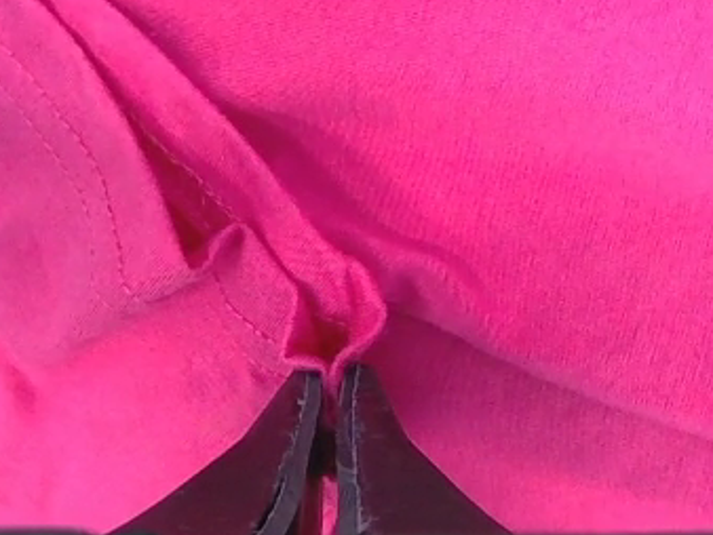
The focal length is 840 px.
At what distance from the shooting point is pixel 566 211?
13.4 centimetres

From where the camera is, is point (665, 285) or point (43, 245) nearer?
point (665, 285)

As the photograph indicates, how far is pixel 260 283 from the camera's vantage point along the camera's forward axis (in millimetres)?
146

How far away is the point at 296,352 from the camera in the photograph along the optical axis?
146 mm

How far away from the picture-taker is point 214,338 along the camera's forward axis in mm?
156

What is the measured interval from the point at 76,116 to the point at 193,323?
4.3 cm

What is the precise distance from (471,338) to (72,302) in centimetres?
7.7

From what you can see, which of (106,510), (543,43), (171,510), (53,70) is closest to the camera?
(171,510)

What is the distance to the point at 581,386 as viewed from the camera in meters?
0.141

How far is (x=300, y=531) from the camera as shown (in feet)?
0.283

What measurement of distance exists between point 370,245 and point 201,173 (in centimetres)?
3.2

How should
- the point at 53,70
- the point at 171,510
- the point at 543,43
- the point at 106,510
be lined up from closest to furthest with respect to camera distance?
1. the point at 171,510
2. the point at 543,43
3. the point at 53,70
4. the point at 106,510

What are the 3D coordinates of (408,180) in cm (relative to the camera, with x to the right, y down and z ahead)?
(0.9, -1.5, 14.1)

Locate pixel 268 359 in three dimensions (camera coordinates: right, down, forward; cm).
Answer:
(-1.6, 1.7, 15.2)

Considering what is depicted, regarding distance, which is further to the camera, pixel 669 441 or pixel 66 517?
pixel 66 517

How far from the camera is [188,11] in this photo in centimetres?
14.3

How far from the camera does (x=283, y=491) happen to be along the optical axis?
0.088 m

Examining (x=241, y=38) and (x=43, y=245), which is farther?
(x=43, y=245)

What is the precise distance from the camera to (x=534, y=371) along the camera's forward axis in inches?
5.61

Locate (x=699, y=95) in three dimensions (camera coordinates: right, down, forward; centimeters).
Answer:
(5.1, -2.6, 12.4)

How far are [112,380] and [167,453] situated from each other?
0.018 m

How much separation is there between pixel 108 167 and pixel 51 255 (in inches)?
0.98

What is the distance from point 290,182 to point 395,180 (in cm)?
1.9
